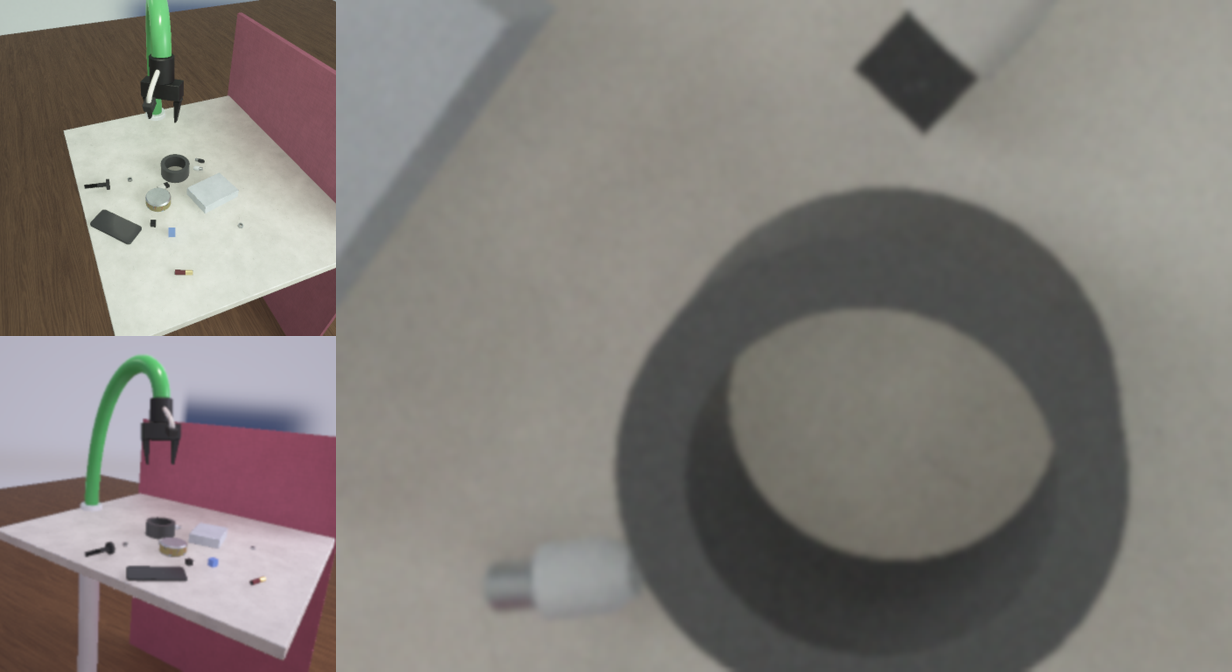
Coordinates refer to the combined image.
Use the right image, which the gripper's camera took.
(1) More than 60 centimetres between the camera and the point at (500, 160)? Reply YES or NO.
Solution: NO.
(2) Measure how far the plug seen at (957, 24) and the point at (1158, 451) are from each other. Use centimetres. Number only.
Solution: 11.0
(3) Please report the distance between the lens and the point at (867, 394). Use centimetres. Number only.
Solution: 37.2
